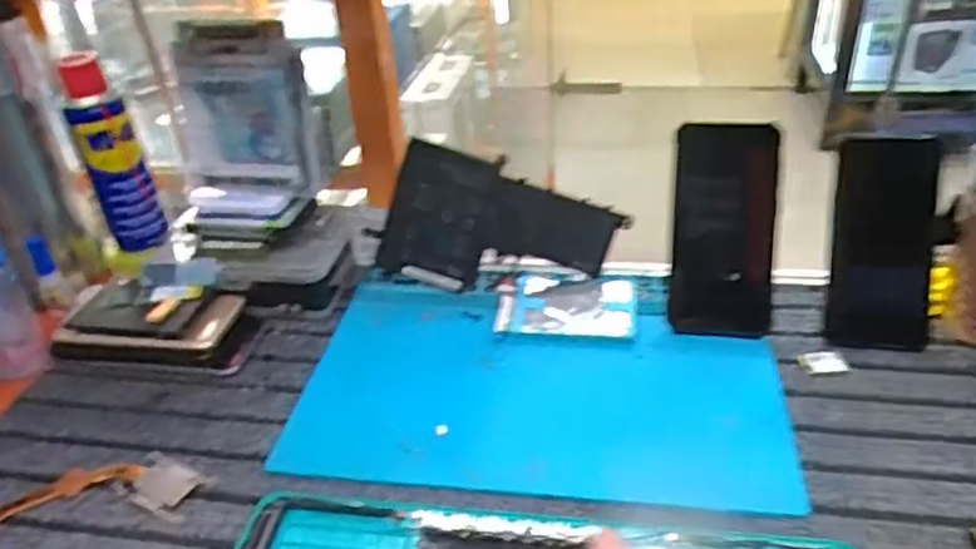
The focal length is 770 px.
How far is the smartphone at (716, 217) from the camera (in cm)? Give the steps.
Opposite edges: (728, 123), (718, 334)
Actual size across the view ≈ 16.5 cm
Size in the image = √((728 - 718)² + (334 - 123)²) = 211 px
Depth = focal length · actual size / size in the image = 770 · 16.5 / 211 = 60.2 cm
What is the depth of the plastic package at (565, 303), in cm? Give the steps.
Opposite edges: (498, 302), (636, 308)
Actual size across the view ≈ 11.6 cm
Size in the image = √((636 - 498)² + (308 - 302)²) = 138 px
Depth = focal length · actual size / size in the image = 770 · 11.6 / 138 = 64.7 cm
